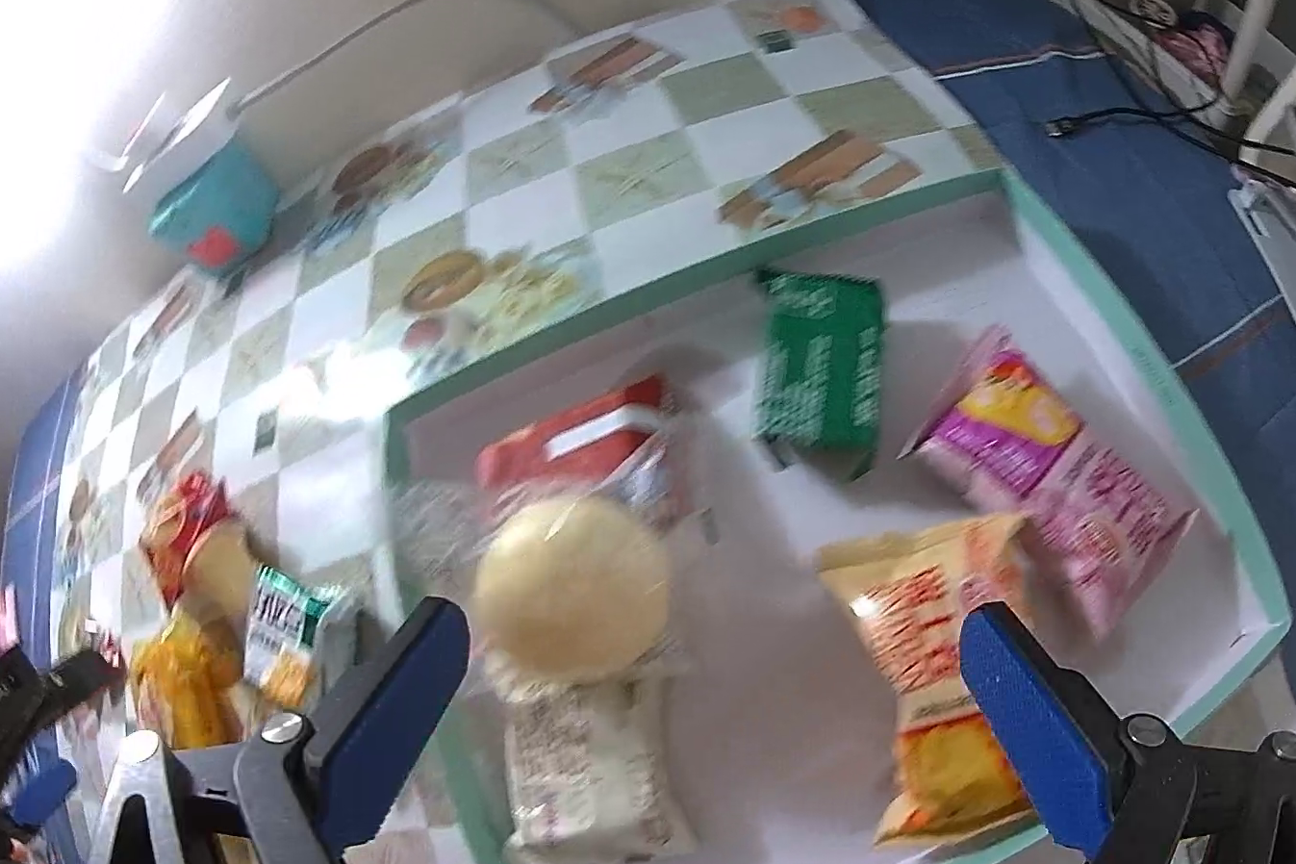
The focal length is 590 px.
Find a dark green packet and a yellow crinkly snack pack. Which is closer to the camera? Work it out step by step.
Dark green packet: at (819, 399), depth ≈ 19.4 cm
Yellow crinkly snack pack: at (909, 591), depth ≈ 15.8 cm
Comparison: 15.8 < 19.4
Closer to the camera: yellow crinkly snack pack
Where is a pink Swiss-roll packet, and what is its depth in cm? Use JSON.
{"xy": [1000, 434], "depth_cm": 17.1}
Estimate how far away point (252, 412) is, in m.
0.275
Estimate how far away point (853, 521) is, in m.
0.202
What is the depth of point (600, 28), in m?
0.369
